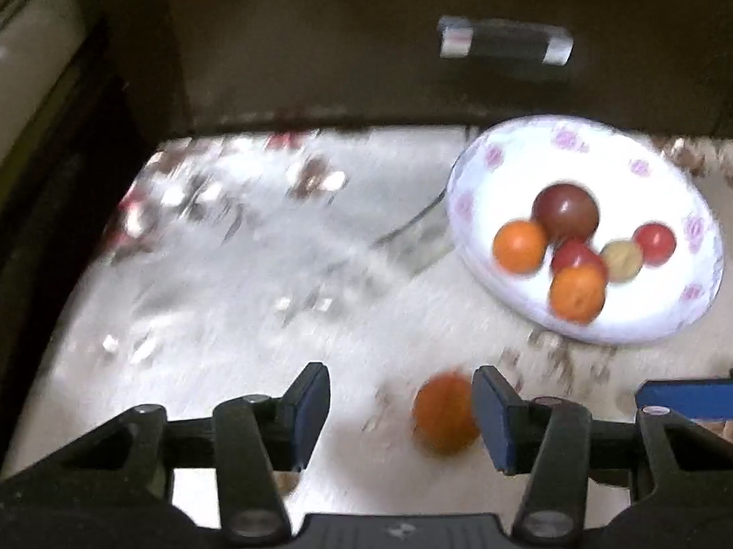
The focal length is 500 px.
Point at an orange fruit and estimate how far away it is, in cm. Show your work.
Pixel: (520, 244)
Endpoints: (513, 273), (526, 220)
Span in pixels = sqrt((526 - 513)**2 + (273 - 220)**2) = 55 px
Actual span ~ 3.0 cm
Distance from the camera = focal length * actual span / span in pixels = 500 * 3.0 / 55 = 27.3 cm
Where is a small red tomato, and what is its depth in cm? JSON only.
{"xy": [657, 244], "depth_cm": 27.7}
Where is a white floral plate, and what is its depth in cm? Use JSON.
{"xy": [494, 184], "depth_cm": 32.0}
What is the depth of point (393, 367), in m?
0.251
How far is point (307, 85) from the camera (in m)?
0.330
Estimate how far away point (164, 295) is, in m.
0.262
